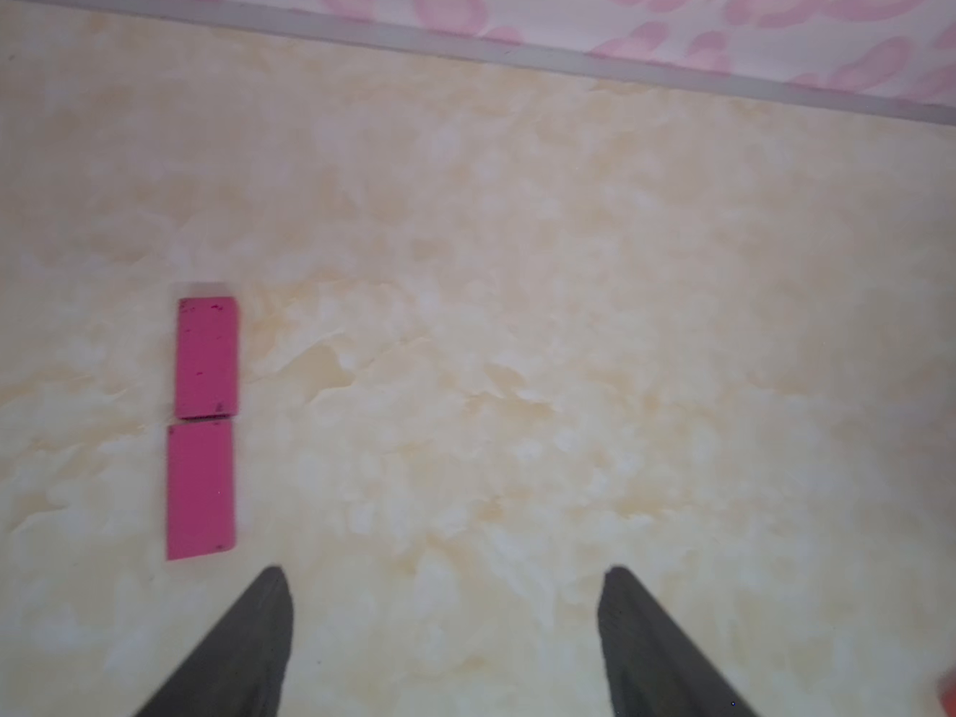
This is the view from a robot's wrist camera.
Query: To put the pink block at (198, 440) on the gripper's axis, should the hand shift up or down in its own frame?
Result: down
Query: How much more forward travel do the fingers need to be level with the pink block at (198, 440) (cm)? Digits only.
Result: 13.1
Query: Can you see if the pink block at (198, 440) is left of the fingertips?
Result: yes
